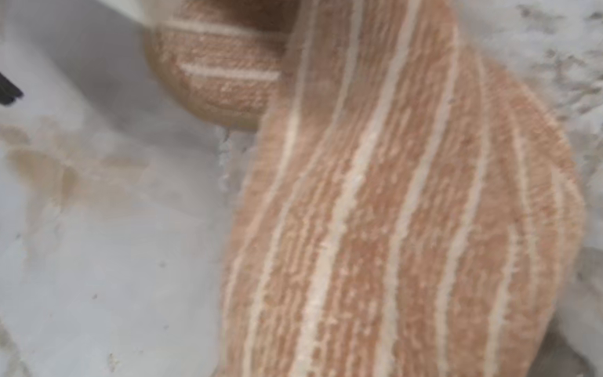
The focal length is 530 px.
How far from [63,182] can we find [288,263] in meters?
0.14

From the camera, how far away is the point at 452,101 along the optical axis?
4.87 inches

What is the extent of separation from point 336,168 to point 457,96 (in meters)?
0.04

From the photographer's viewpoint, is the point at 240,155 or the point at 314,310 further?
the point at 240,155

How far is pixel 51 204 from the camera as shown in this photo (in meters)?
0.21

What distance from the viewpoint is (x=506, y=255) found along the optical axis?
4.40 inches

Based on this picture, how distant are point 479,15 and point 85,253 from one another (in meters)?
0.18

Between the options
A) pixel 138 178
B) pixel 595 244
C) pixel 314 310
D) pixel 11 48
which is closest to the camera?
pixel 314 310

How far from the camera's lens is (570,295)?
17.3 centimetres

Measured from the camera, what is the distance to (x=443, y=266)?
0.10 m

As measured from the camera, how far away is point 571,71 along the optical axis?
0.689 ft

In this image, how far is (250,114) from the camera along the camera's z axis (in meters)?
0.20

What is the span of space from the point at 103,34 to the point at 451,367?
0.649ft

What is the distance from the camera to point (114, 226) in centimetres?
20.1

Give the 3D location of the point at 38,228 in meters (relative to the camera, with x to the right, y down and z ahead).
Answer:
(-0.089, 0.014, 0.204)

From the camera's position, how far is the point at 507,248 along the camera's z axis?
0.368ft

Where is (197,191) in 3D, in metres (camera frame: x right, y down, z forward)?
(-0.036, 0.002, 0.203)

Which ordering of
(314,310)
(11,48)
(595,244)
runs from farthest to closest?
(11,48) > (595,244) > (314,310)

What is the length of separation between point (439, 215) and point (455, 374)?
3.1cm

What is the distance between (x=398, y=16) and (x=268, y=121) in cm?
4.0

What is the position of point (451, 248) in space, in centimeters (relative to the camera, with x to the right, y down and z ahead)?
(3.2, 1.2, 10.7)

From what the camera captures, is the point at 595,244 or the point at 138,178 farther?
the point at 138,178
